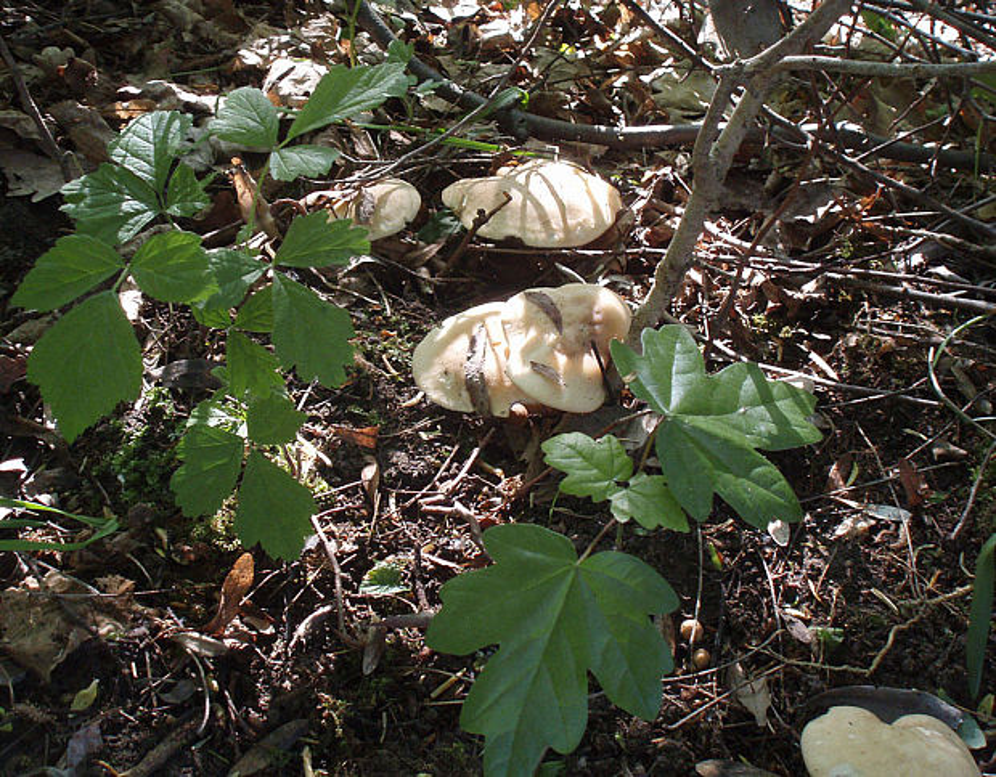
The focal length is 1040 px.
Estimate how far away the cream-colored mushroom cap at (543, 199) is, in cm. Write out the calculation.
Opposite edges: (443, 204), (623, 204)
Physical size ≈ 9.3 cm
Size in the image = 623 - 443 = 180 px
Distance = focal length · physical size / size in the image = 1040 · 9.3 / 180 = 53.7 cm
